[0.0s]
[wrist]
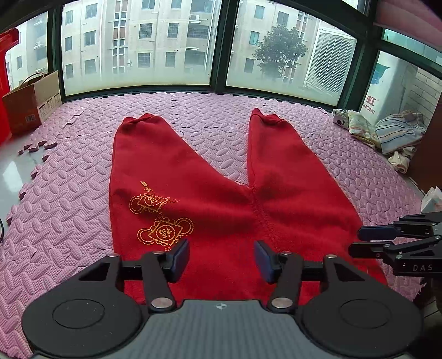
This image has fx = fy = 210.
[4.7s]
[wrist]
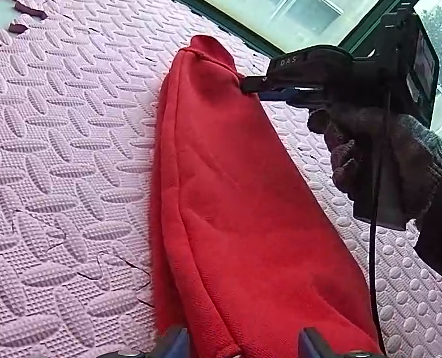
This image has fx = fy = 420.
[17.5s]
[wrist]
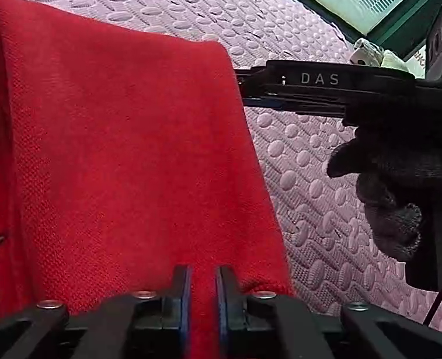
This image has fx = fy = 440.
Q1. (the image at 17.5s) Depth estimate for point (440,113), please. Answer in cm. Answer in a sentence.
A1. The camera sees point (440,113) at a depth of 23 cm.

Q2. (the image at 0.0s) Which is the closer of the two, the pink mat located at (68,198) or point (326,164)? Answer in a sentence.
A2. Of the pink mat located at (68,198) and point (326,164), nearest the camera position is the pink mat located at (68,198).

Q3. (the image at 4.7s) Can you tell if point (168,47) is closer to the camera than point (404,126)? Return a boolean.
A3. False

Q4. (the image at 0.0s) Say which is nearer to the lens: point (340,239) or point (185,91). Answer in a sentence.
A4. Measured from the camera, the closer of point (340,239) and point (185,91) is point (340,239).

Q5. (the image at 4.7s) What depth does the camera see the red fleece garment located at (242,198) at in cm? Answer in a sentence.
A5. The camera's distance to the red fleece garment located at (242,198) comes out to 31 cm.

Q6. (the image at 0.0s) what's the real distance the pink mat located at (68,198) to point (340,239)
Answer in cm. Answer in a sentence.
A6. The segment joining the pink mat located at (68,198) and point (340,239) has a length of 37 cm.

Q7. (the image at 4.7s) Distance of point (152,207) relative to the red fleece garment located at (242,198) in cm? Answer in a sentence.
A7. Measured point to point, the red fleece garment located at (242,198) and point (152,207) are 7 cm apart.

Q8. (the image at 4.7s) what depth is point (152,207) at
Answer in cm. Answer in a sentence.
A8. The camera sees point (152,207) at a depth of 29 cm.

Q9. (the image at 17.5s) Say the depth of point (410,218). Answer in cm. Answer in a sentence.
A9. The depth of point (410,218) is 25 cm.

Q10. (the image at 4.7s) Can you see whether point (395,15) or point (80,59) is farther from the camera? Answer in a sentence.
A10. Comparing point (80,59) and point (395,15), the more distant object is point (80,59).

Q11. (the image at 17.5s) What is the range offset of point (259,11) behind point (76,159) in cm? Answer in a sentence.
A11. The difference in camera distance, point (259,11) minus point (76,159), is 49 cm.

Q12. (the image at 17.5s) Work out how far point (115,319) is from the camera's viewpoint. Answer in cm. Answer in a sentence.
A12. The distance from the camera to point (115,319) is 9 cm.

